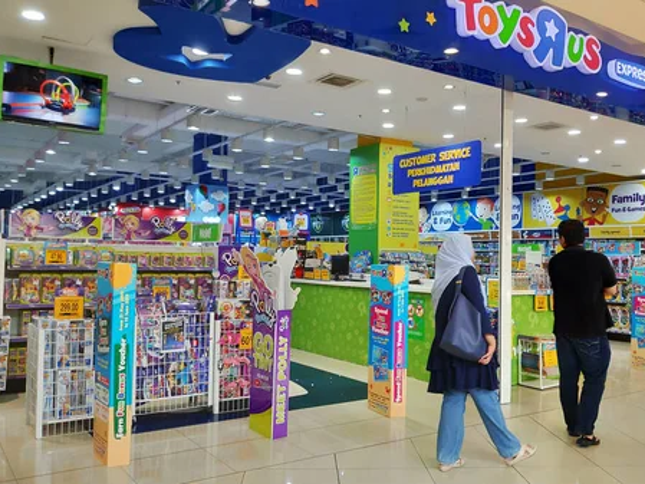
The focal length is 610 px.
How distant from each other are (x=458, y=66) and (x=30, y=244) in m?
4.56

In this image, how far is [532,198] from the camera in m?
14.9

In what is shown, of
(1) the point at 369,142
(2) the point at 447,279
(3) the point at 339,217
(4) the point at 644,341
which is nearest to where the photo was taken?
(2) the point at 447,279

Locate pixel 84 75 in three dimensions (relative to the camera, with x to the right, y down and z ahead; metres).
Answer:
(-2.33, -1.63, 6.12)

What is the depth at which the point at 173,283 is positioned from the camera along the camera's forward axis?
7082mm

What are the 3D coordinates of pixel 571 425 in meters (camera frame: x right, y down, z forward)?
(1.89, 1.40, 4.55)

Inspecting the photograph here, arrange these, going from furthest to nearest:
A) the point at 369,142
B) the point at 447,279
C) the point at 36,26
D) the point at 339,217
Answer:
1. the point at 339,217
2. the point at 369,142
3. the point at 36,26
4. the point at 447,279

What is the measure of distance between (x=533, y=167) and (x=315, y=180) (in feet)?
27.3

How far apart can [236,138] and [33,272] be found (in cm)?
631

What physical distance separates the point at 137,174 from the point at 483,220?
10.5 metres

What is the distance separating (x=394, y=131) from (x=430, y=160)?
2.12 meters

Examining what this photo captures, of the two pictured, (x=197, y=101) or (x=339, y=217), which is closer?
(x=197, y=101)

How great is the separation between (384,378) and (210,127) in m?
6.93

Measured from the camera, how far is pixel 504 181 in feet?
18.5

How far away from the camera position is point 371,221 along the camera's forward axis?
32.9 ft

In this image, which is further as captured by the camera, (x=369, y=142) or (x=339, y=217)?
(x=339, y=217)

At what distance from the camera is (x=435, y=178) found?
7.27 meters

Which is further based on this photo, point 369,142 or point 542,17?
point 369,142

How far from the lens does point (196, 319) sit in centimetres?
522

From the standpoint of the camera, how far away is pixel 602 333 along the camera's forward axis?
4.32m

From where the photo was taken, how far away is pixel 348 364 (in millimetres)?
7712

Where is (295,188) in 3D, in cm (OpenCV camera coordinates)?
(-101, -200, 2308)

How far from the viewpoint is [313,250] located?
10.4 m
